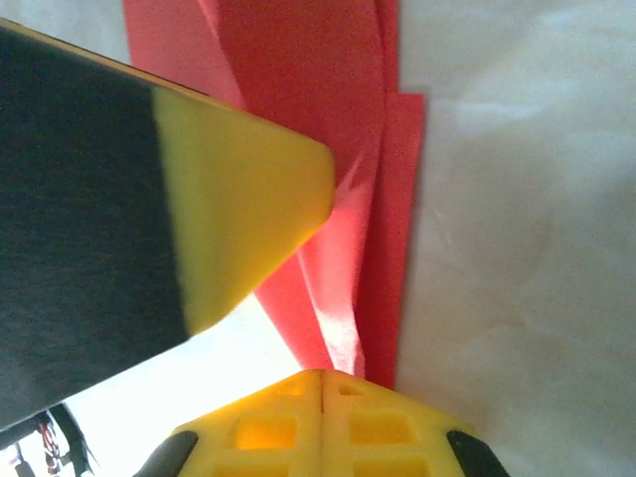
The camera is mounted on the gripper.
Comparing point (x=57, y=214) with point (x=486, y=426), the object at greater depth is point (x=486, y=426).
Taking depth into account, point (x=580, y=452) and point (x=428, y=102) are 6.6cm apart.
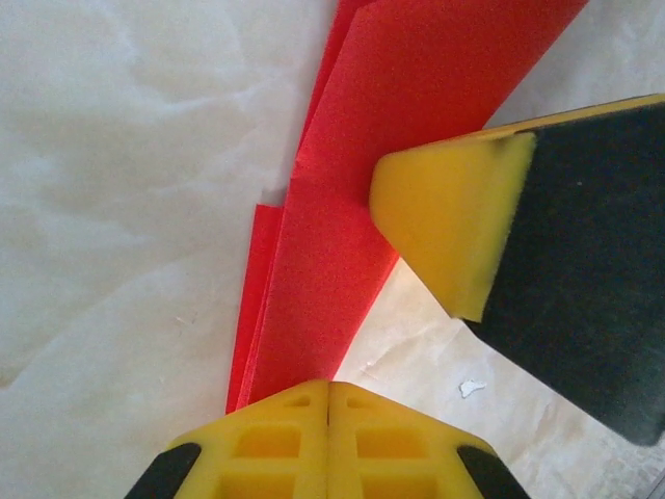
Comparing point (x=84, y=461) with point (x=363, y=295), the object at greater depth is point (x=363, y=295).
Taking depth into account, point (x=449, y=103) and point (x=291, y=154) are 4.7cm apart.
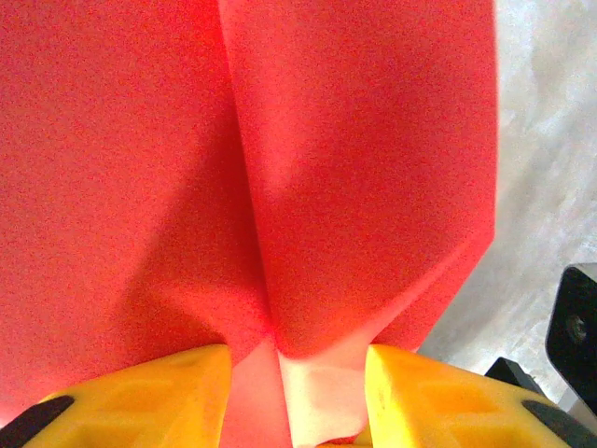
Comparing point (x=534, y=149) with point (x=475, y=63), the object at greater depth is point (x=534, y=149).
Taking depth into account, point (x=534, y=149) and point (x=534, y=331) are 17.6cm apart.
